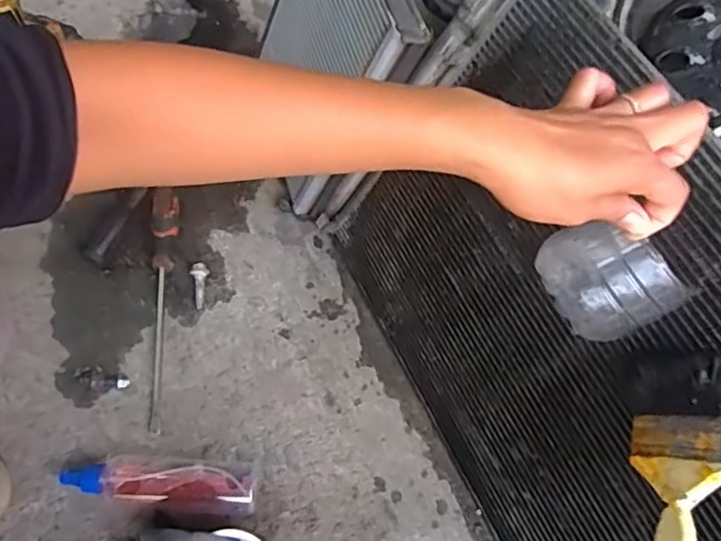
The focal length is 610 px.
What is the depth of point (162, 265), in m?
0.677
